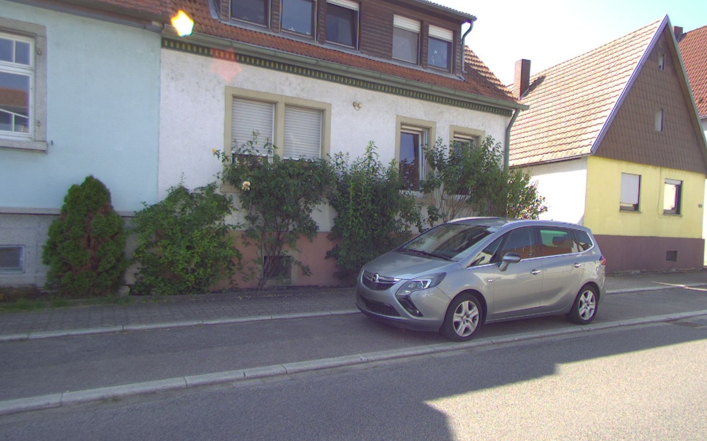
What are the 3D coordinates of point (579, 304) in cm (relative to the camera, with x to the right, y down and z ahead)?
(370, 133, 740)

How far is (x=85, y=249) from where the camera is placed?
22.3 feet

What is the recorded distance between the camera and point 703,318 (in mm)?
8316

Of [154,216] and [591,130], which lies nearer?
[154,216]

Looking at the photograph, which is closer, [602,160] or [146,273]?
[146,273]

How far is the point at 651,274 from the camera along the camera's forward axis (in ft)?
45.8

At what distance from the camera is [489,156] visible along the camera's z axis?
32.5 feet

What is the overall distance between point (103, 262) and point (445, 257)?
524 cm

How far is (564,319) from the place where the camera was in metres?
7.55

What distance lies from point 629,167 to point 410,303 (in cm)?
1323

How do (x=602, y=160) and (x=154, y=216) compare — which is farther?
(x=602, y=160)

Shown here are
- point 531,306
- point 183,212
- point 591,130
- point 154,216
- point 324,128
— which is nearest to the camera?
point 531,306

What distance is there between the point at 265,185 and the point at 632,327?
6.68 meters

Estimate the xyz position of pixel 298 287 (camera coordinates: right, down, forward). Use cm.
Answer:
(-107, 125, 862)

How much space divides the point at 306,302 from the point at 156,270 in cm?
279

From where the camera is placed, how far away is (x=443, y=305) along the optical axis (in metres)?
5.79

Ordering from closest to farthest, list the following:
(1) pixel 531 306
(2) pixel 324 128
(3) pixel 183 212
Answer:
(1) pixel 531 306
(3) pixel 183 212
(2) pixel 324 128

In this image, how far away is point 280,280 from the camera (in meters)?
9.10

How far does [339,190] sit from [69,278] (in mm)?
5222

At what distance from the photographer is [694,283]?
497 inches

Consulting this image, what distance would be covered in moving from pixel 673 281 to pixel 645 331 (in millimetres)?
7085

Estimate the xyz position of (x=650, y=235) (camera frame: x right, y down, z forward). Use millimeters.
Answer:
(10471, 524, 16062)

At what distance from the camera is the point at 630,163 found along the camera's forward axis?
50.7ft
